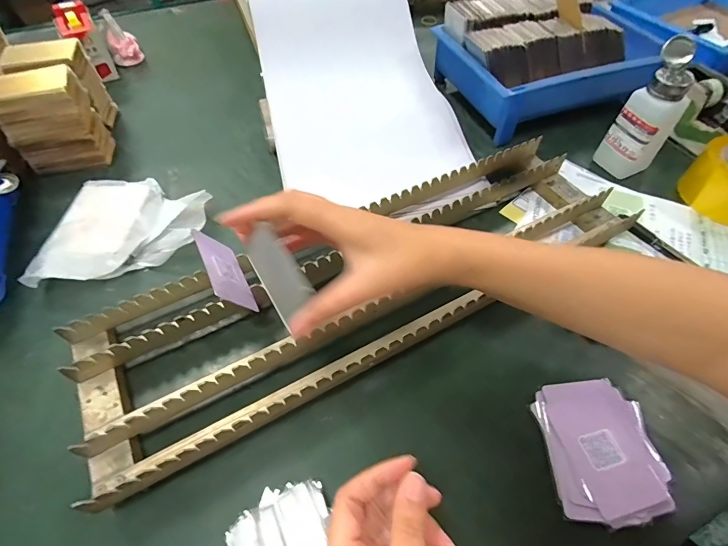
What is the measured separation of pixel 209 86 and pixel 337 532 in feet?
2.21

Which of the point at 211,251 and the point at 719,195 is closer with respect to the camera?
the point at 211,251

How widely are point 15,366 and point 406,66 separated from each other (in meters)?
0.61

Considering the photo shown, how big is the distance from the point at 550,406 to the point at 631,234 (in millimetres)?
256

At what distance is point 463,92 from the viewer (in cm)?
58.8

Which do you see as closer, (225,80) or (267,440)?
(267,440)

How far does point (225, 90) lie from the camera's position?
640 mm

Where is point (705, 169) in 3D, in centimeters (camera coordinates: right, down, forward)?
(40.5, -12.2, 46.2)

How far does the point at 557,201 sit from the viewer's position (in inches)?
19.06

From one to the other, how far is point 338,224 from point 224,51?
0.61 metres

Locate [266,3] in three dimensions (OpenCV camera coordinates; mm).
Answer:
(-172, -476, 689)

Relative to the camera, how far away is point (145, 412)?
296mm

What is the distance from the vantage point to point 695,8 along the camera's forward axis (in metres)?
0.72

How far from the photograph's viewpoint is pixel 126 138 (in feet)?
1.89

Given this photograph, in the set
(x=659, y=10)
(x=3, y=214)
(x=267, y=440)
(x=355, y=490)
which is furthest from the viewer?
(x=659, y=10)

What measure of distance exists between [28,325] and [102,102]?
350mm

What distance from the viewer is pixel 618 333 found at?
279mm

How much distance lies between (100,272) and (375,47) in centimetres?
50.2

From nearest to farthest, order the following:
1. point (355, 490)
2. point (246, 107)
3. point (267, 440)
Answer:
point (355, 490)
point (267, 440)
point (246, 107)

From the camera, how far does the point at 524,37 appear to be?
0.51 metres

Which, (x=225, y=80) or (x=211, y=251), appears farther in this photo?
(x=225, y=80)

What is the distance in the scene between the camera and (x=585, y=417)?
322 mm

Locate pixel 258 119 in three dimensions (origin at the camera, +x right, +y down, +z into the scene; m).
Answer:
(-0.159, -0.230, 0.585)
